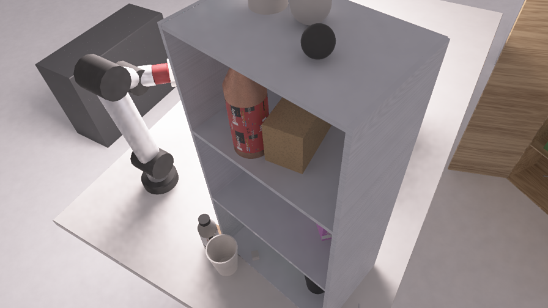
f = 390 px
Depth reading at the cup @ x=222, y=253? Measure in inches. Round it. ~40 inches
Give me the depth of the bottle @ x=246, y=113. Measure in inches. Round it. ~23 inches
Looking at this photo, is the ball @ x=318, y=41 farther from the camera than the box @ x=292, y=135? no
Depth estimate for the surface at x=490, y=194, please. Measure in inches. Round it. ~87 inches
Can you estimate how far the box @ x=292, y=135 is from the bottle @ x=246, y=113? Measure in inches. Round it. ~3 inches
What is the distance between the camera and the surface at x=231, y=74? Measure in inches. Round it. ~22 inches
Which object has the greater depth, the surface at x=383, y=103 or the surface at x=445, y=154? the surface at x=445, y=154
